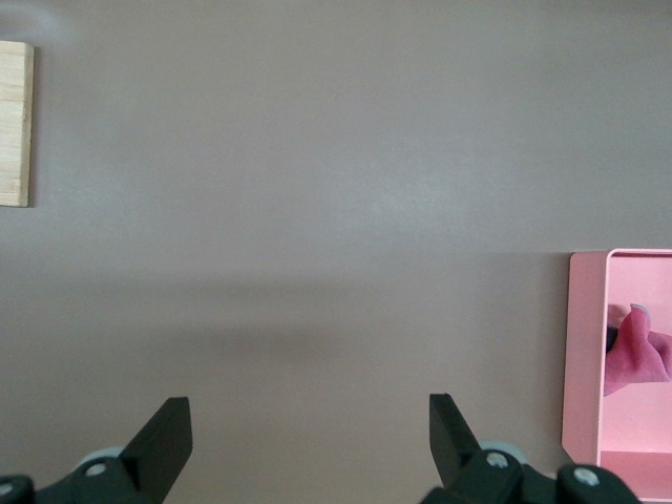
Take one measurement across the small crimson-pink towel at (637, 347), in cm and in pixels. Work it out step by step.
True size ≈ 10.1 cm
Edge pixels: (637, 305), (637, 382)
Size in the image = 382 - 305 = 77 px
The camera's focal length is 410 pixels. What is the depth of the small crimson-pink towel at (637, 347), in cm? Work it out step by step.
Distance = focal length · true size / size in the image = 410 · 10.1 / 77 = 53.8 cm
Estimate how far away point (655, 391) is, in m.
0.602
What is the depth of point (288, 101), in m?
0.593
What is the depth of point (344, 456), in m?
0.617
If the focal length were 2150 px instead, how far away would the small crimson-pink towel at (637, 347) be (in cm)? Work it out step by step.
Distance = focal length · true size / size in the image = 2150 · 10.1 / 77 = 282.0 cm
